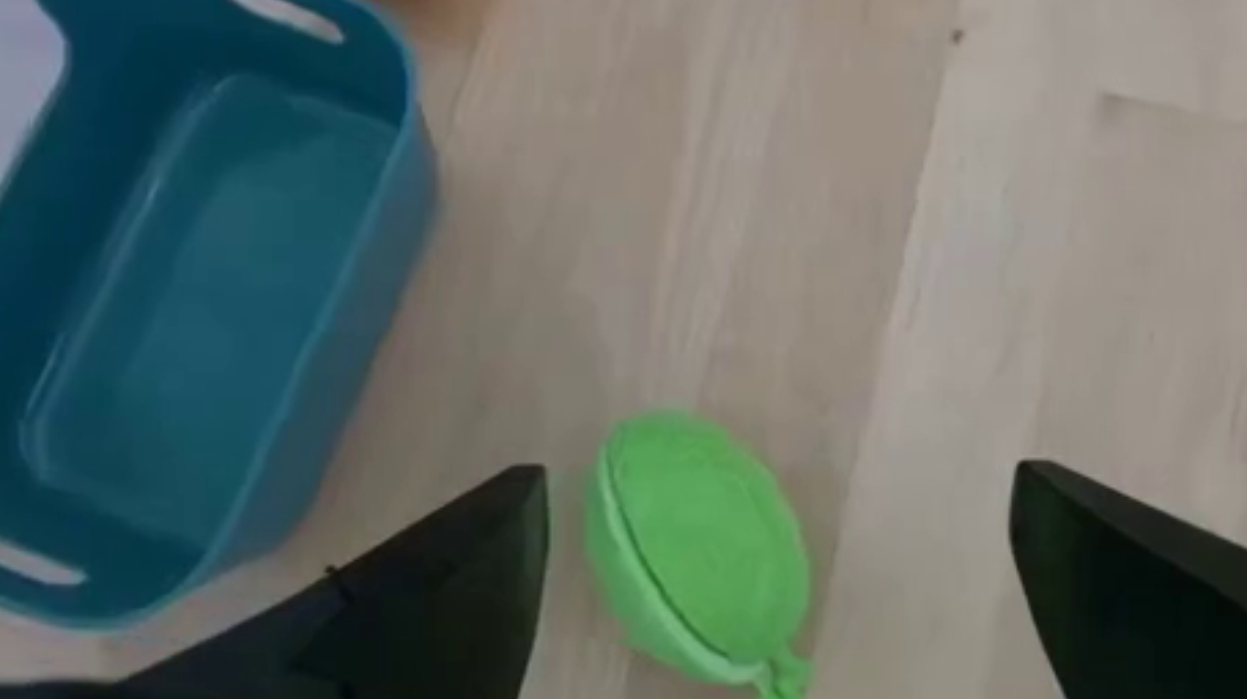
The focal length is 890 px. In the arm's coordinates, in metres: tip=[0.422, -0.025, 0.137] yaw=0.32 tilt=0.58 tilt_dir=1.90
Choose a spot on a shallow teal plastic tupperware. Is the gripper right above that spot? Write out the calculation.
Shallow teal plastic tupperware: at (100, 423)
Spot straight below the gripper: (737, 518)
Offset right in the picture: about -0.171 m
Offset up in the picture: about 0.025 m
Picture right, in the arm's axes = (cos(yaw), sin(yaw)) = (cos(0.32), sin(0.32)) = (0.949, 0.315)
Picture up, in the arm's axes = (-sin(yaw), cos(yaw)) = (-0.315, 0.949)
Move = offset right * picture right + offset up * picture up = -0.171 * (0.949, 0.315) + 0.025 * (-0.315, 0.949) = (-0.170, -0.030) m
New position = tip + move = (0.422, -0.025) + (-0.170, -0.030) = (0.252, -0.055) m
Length of the move = sqrt((-0.170)^2 + (-0.030)^2) = 0.173 m
Lined up (within 0.02 m)? 0.173 >= 0.02, so no
